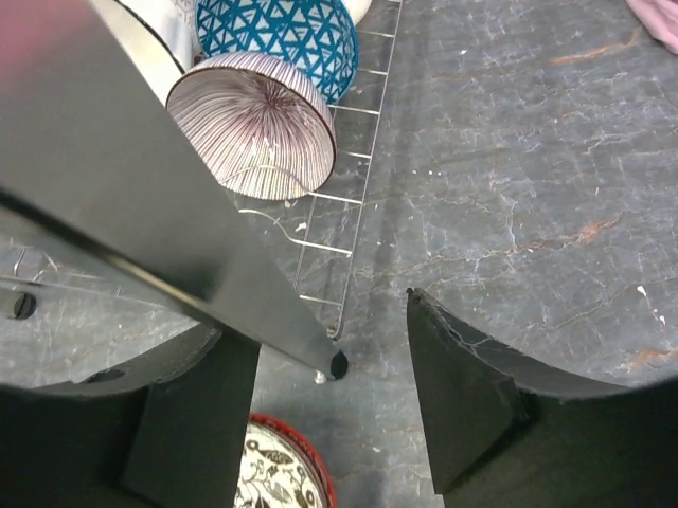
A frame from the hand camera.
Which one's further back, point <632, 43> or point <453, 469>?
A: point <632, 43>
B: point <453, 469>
A: point <632, 43>
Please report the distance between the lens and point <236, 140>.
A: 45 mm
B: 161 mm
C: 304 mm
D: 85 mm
C: 304 mm
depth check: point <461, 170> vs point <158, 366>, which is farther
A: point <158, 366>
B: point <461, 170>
B: point <461, 170>
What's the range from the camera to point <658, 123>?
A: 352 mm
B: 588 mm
A: 352 mm
